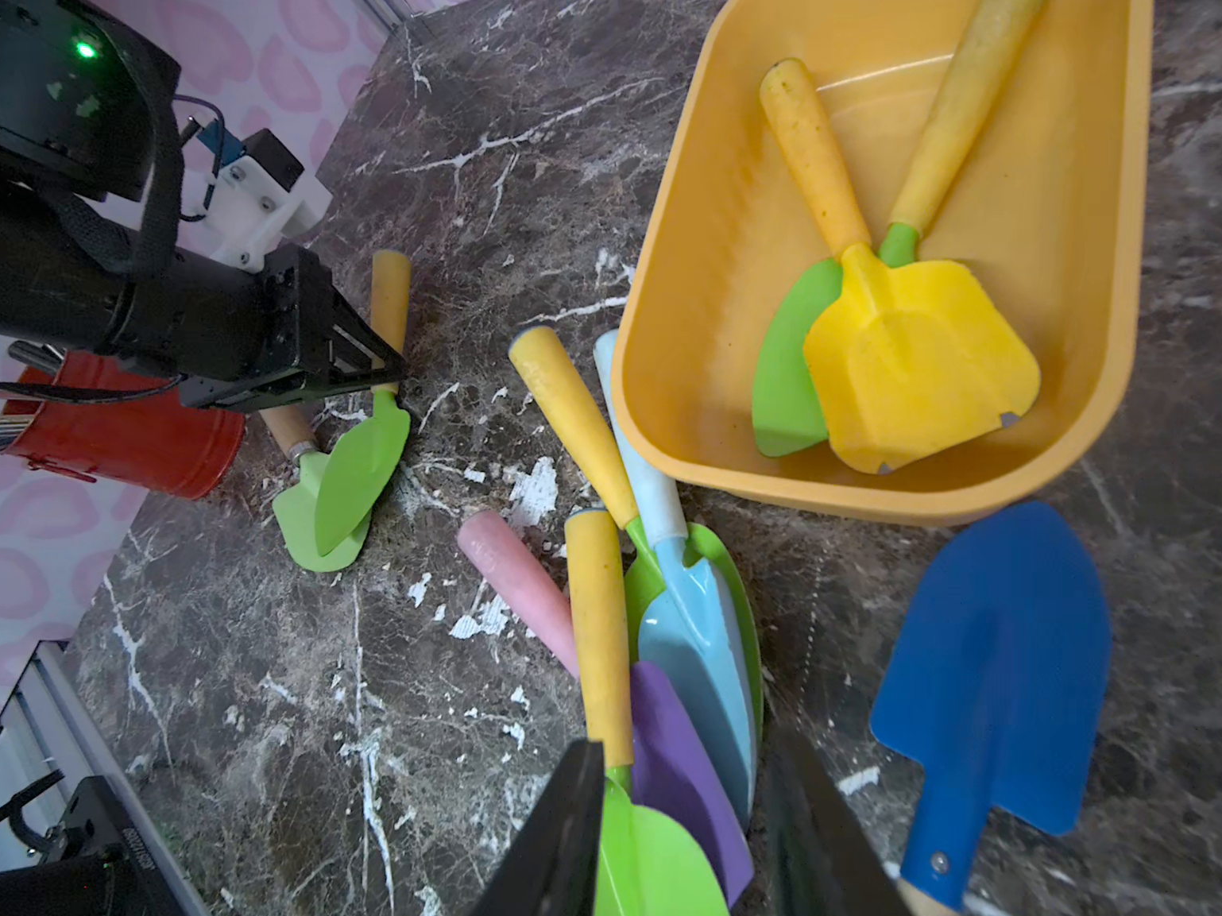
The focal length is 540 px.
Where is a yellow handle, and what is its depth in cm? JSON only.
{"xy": [789, 98], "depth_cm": 24.8}
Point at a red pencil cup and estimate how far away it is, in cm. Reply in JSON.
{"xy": [159, 446], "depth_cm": 42.6}
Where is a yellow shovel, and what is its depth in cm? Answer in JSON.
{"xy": [922, 366], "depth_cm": 20.7}
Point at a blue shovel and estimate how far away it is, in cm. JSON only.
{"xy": [991, 697], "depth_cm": 17.7}
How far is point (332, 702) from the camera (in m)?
0.318
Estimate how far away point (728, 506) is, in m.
0.245
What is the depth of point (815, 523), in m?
0.225
